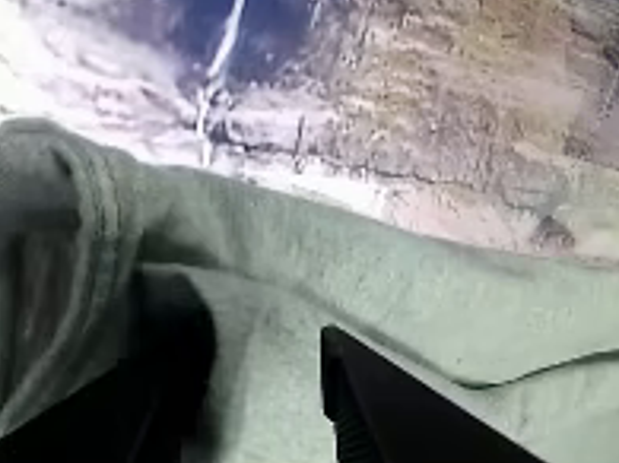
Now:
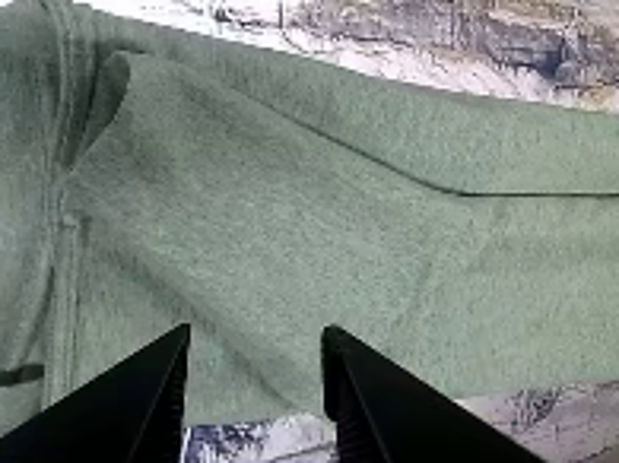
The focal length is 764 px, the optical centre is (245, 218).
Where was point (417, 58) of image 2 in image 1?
[435, 201]
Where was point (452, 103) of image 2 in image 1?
[466, 265]
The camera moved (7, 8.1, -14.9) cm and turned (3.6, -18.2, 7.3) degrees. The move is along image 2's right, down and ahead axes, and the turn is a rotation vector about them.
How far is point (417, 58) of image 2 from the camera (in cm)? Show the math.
Match in image 1: (435, 201)
Lens distortion: small
With the camera's turn undone = (435, 201) rotated by (-3.6, 18.2, -7.3) degrees = (723, 206)
Parallax in x = 723 - 417 = 306 px
Pixels from centre = 723 - 245 = 478 px
Depth = (focal length × move right - pixels from centre × move ahead) / parallax = (764 × 7 - 478 × (-14.9)) / 306 = (5348 - (-7122.2)) / 306 = 12470.2 / 306 = 40.8 cm
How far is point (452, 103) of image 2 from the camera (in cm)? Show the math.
Match in image 1: (466, 265)
Lens distortion: small
With the camera's turn undone = (466, 265) rotated by (-3.6, 18.2, -7.3) degrees = (777, 275)
Parallax in x = 777 - 452 = 325 px
Pixels from centre = 777 - 245 = 532 px
Depth = (focal length × move right - pixels from centre × move ahead) / parallax = (764 × 7 - 532 × (-14.9)) / 325 = (5348 - (-7926.8)) / 325 = 13274.8 / 325 = 40.8 cm
